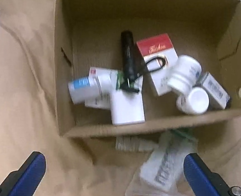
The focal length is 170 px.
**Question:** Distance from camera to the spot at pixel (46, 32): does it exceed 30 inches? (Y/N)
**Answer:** N

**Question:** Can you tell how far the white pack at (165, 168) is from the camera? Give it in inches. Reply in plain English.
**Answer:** It's about 9.3 inches away.

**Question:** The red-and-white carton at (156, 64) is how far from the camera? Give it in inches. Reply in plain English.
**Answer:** It's roughly 10.2 inches from the lens.

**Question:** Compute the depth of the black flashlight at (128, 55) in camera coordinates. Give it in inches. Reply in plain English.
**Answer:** Maybe 9.9 inches.

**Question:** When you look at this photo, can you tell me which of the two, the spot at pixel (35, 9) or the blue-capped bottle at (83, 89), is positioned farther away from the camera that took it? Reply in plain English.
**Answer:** The spot at pixel (35, 9) is farther.

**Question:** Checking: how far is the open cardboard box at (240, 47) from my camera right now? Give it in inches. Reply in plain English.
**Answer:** About 9.1 inches.

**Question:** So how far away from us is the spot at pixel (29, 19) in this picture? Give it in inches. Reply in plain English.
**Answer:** Depth: 12.2 inches.

